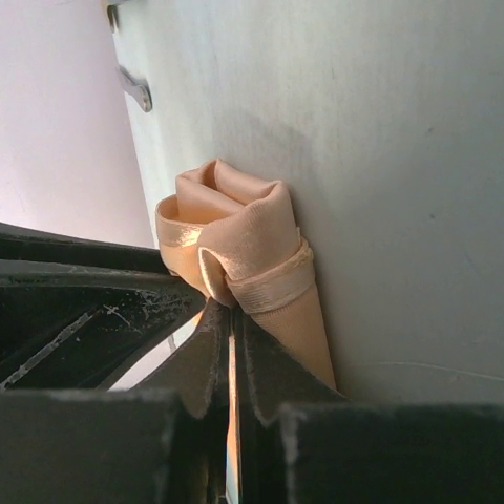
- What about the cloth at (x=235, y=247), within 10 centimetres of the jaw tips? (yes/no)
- Yes.
